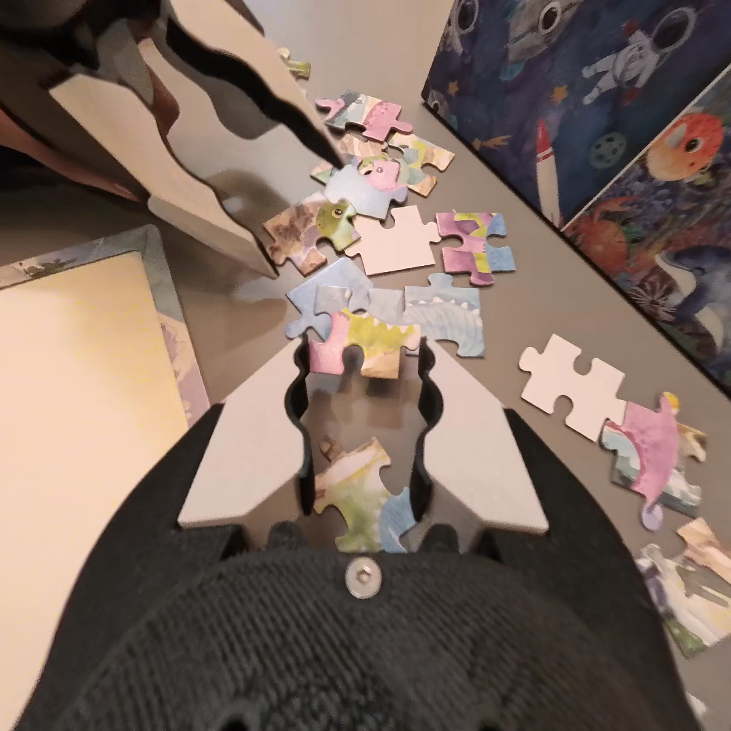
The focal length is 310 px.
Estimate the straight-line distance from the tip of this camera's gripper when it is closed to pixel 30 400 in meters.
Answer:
0.18

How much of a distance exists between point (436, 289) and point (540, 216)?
0.319 feet

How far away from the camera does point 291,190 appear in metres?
0.21

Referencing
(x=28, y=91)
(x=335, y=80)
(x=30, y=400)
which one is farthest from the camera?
(x=335, y=80)

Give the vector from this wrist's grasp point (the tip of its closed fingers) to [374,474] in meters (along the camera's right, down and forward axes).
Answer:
(0.004, 0.071, 0.006)

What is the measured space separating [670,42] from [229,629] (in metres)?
0.26

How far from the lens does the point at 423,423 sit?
16.8 cm

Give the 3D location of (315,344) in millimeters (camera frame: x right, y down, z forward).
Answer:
(-25, -10, 152)

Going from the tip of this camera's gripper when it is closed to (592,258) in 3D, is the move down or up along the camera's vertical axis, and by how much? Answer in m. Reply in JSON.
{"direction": "up", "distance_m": 0.055}

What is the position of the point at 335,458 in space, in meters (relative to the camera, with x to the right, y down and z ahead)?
(-0.016, 0.048, 0.160)

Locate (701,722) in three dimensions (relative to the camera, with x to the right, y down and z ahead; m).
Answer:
(0.147, 0.156, 0.134)

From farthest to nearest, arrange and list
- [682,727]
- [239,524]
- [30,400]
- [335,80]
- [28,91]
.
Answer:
[335,80] → [30,400] → [28,91] → [239,524] → [682,727]

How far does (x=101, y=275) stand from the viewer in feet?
0.61

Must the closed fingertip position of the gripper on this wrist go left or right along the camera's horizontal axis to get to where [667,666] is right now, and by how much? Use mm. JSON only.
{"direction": "right", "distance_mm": 44}

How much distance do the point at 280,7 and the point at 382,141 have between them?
175 mm

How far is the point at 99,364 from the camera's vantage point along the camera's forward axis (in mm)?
169

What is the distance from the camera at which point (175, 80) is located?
234 mm

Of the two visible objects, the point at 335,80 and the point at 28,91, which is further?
the point at 335,80

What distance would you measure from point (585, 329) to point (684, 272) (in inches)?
2.11

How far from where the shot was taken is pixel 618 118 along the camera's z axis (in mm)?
162

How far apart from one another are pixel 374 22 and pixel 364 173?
0.17 metres

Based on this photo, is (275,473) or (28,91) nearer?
(275,473)

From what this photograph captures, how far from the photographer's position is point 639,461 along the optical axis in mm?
165

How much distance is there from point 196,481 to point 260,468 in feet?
0.04

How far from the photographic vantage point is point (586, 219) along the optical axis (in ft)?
0.63

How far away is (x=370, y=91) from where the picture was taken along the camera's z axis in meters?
0.24
